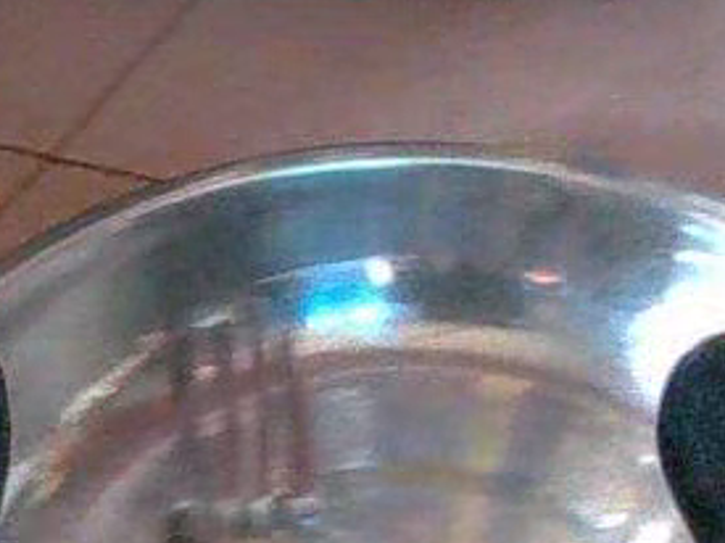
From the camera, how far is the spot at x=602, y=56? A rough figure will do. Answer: From the lens, the spot at x=602, y=56 is about 0.27m away.
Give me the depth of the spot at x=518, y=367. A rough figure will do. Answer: The range from the camera to the spot at x=518, y=367 is 0.18m.
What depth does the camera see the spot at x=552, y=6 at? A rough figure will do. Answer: The z-distance from the camera to the spot at x=552, y=6 is 0.28m.
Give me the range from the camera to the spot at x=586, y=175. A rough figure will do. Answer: The estimated depth of the spot at x=586, y=175 from the camera is 0.17m.
